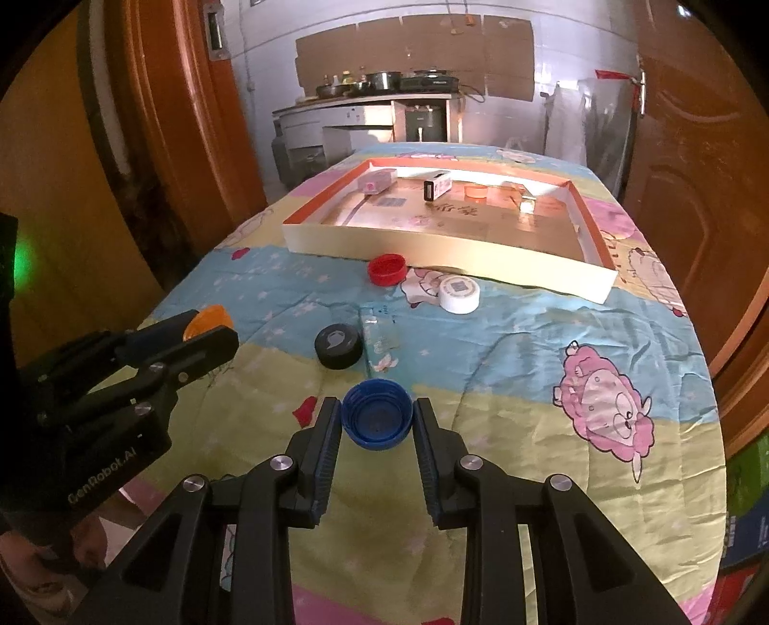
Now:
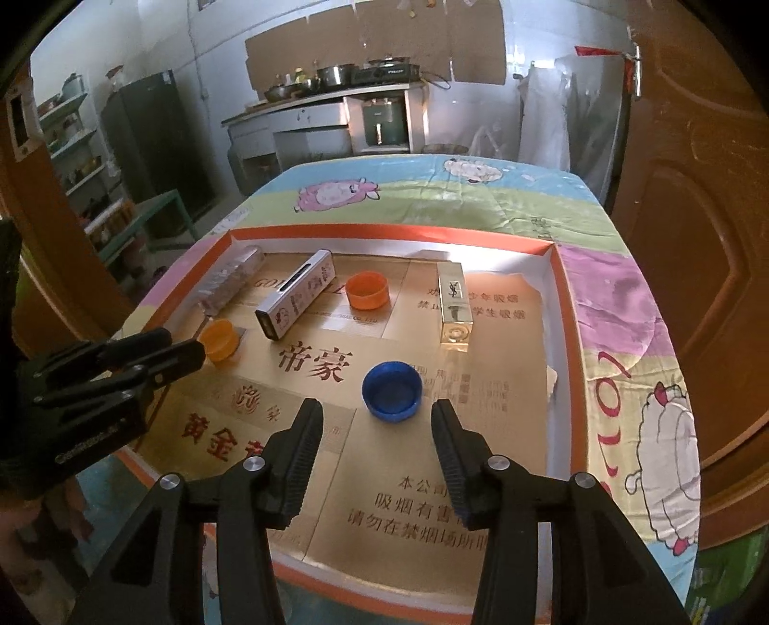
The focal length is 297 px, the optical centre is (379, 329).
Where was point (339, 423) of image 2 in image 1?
[481, 229]
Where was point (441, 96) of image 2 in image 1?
[476, 108]
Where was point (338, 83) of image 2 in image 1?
[385, 88]
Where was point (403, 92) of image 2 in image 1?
[444, 101]
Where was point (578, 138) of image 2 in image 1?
[596, 152]
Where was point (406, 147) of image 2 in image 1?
hidden
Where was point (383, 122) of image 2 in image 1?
[424, 127]
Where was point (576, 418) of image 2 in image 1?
[591, 229]
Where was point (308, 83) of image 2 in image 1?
[359, 85]
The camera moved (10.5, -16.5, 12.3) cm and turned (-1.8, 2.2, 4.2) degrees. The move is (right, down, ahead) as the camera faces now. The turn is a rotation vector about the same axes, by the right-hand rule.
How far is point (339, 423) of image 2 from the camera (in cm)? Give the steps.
In image 1: (481, 229)
Lens distortion: too large to triangulate
Estimated depth ≈ 15.0 cm
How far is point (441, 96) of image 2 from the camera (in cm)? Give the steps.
In image 1: (476, 108)
Lens distortion: too large to triangulate
Estimated depth ≈ 138.5 cm
